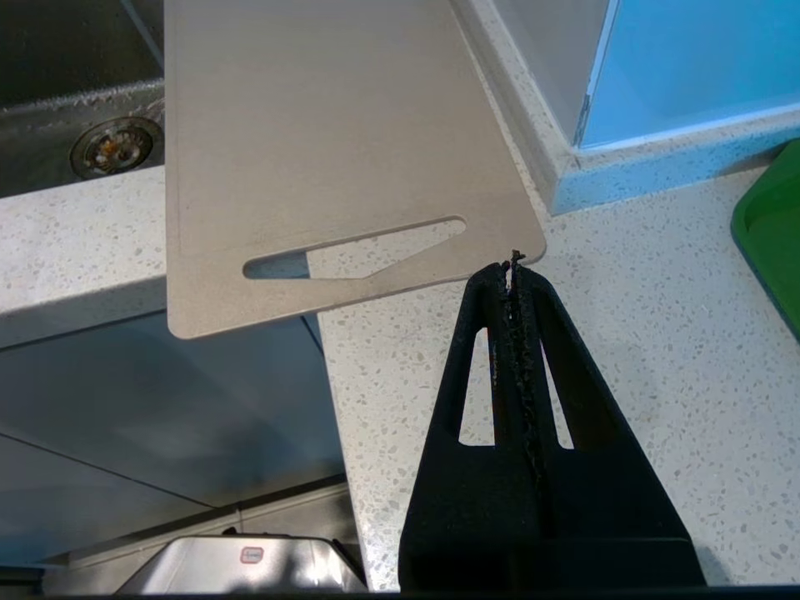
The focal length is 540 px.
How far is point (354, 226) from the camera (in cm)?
36.9
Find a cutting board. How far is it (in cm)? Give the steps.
Pixel: (337, 144)
Endpoints: (166, 168), (513, 165)
Apparent size = √((513 − 166)² + (168 − 165)²) = 347 px
True size ≈ 25.4 cm
Depth = focal length × true size / apparent size = 540 × 25.4 / 347 = 39.5 cm
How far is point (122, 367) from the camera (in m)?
0.45
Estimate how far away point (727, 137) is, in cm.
35.8
